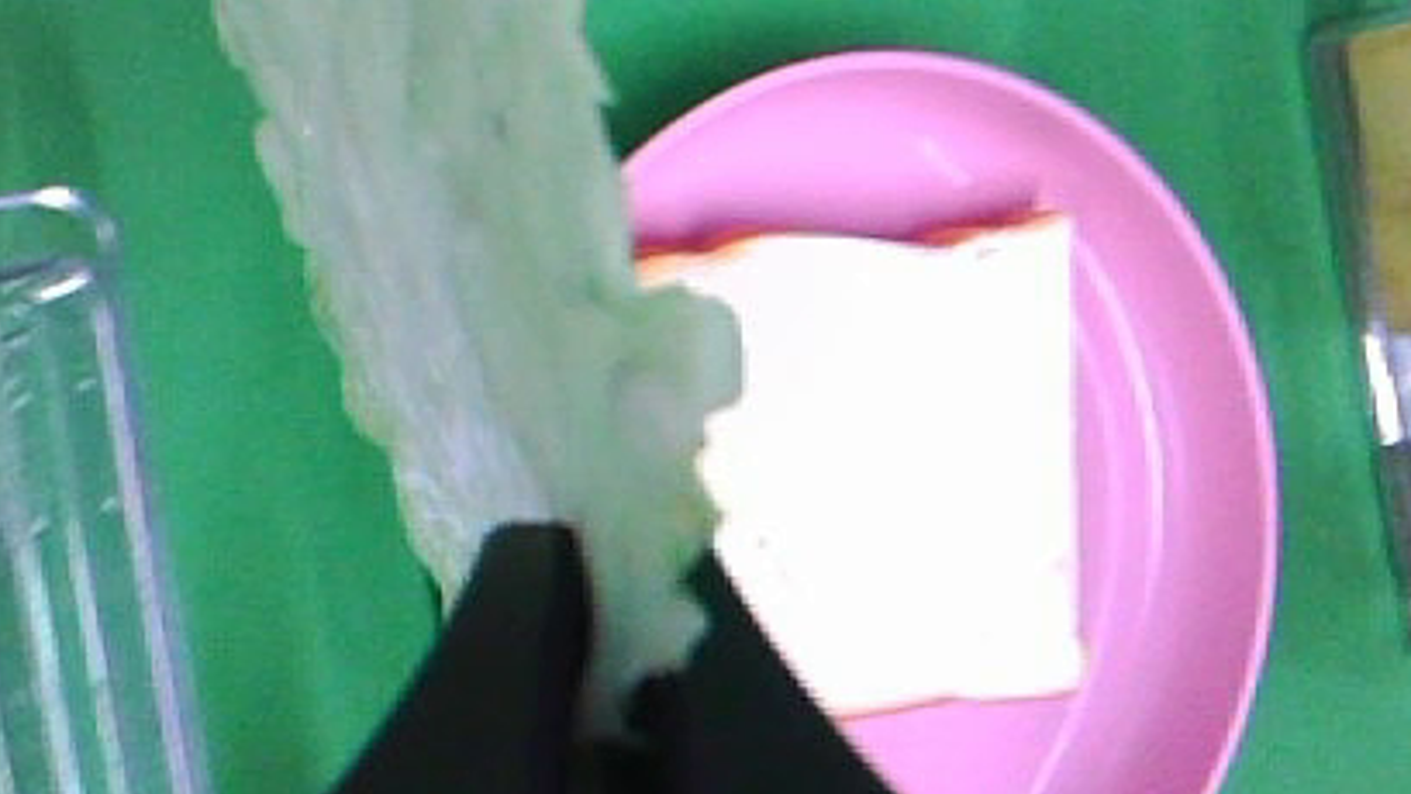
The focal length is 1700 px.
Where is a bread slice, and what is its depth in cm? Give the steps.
Pixel: (888, 471)
Edge pixels: (855, 241), (885, 710)
Apparent size = √((885 - 855)² + (710 - 241)²) = 470 px
True size ≈ 10.0 cm
Distance from the camera = focal length · true size / apparent size = 1700 · 10.0 / 470 = 36.2 cm
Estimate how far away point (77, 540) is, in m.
0.323
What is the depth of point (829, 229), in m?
0.390
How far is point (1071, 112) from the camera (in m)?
0.389
